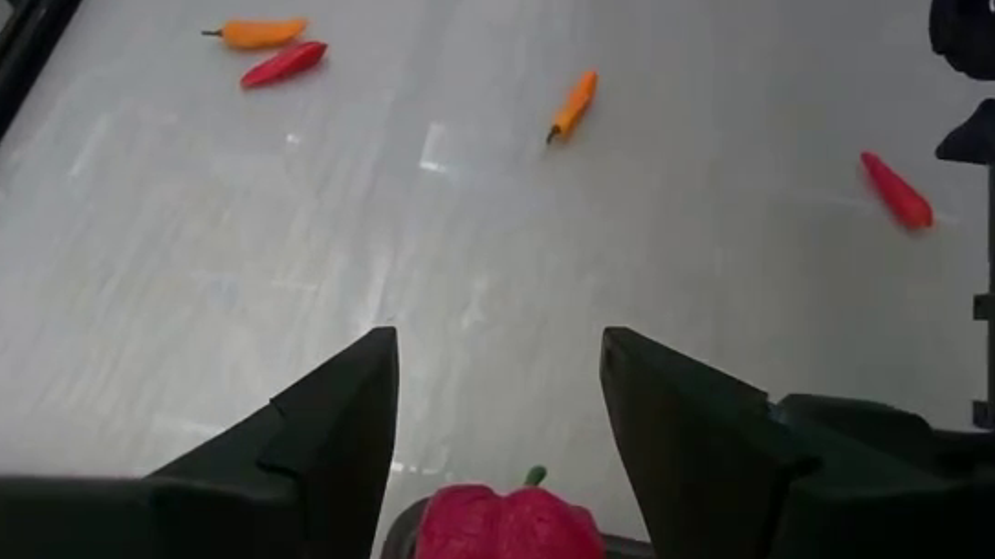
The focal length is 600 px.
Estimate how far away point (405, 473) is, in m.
0.30
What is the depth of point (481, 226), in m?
0.36
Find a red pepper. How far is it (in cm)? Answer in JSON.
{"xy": [301, 55], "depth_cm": 38.5}
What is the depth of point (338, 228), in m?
0.35
